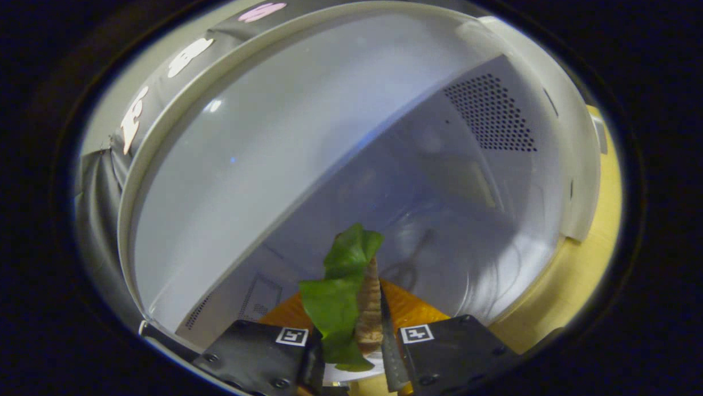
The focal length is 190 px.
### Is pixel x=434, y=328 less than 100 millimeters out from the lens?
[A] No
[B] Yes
B

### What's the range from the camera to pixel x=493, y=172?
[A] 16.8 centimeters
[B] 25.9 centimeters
A

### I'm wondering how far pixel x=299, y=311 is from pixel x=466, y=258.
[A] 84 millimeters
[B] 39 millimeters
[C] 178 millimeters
C

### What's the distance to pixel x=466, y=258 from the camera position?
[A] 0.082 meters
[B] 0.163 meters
B

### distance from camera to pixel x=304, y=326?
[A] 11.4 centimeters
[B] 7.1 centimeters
B

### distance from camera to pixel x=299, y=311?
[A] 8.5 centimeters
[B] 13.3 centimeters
A

